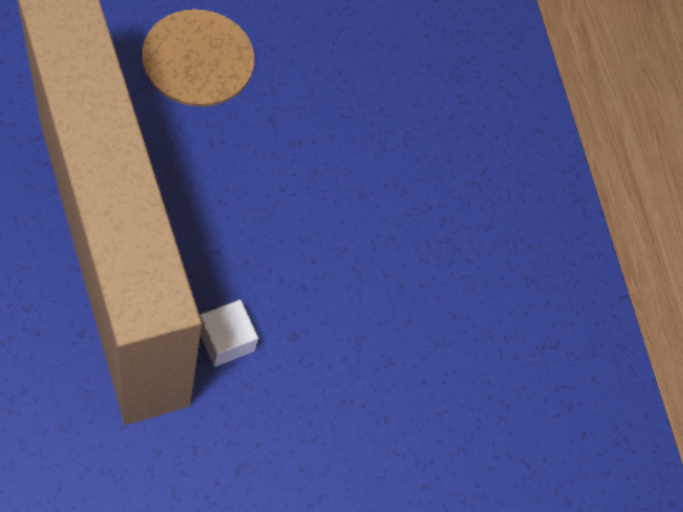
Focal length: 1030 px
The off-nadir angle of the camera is 25 degrees.
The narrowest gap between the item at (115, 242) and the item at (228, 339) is 21 mm.
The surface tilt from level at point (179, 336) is 89 degrees.
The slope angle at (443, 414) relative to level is 0 degrees.
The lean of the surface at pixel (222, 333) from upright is 90 degrees.
